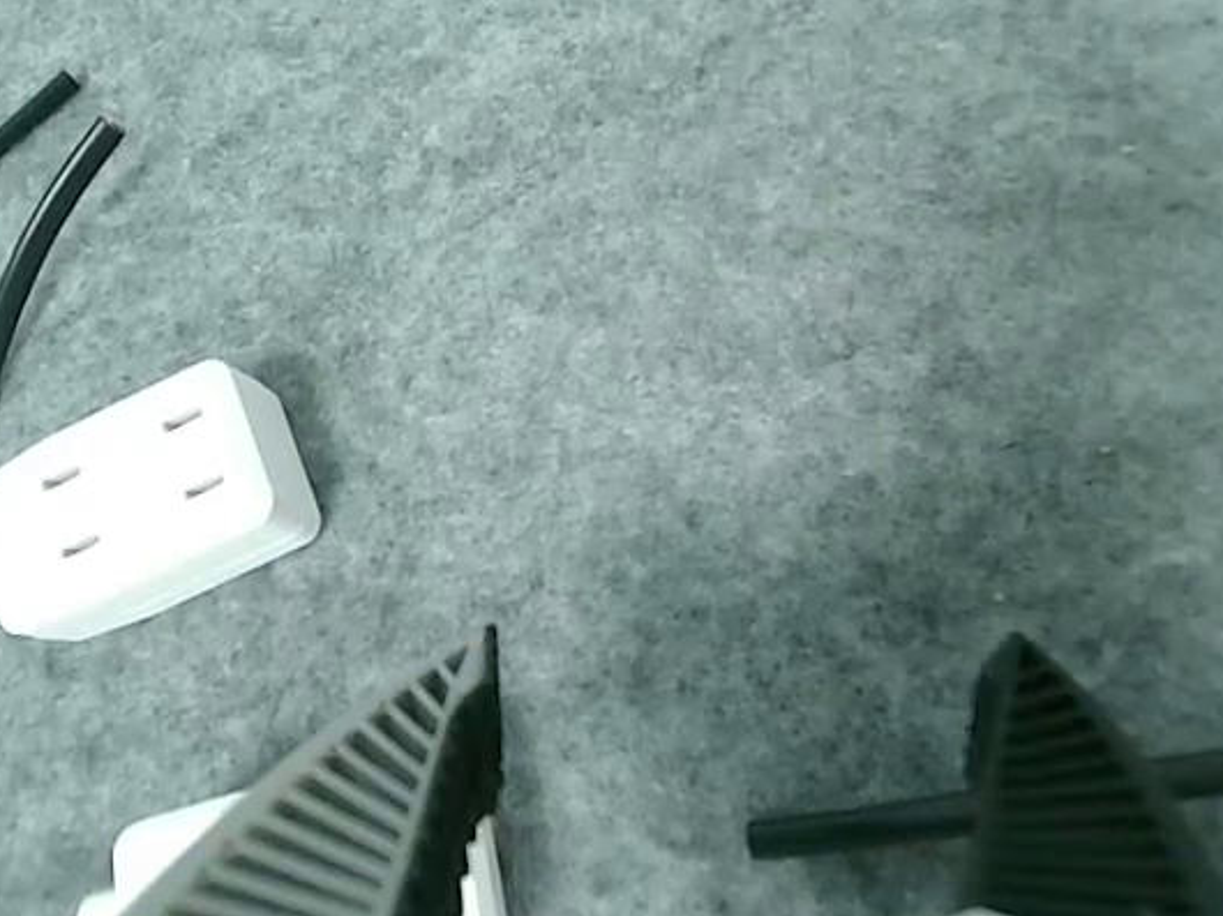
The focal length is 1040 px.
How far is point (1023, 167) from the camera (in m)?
0.163
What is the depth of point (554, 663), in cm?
16.1
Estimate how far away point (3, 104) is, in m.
0.214
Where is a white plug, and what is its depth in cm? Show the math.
Location: (174, 492)
Endpoints: (86, 418), (172, 602)
Span in pixels = sqrt((172 - 86)^2 + (602 - 418)^2) = 203 px
Actual span: about 3.2 cm
Distance = focal length * actual span / span in pixels = 1040 * 3.2 / 203 = 16.4 cm
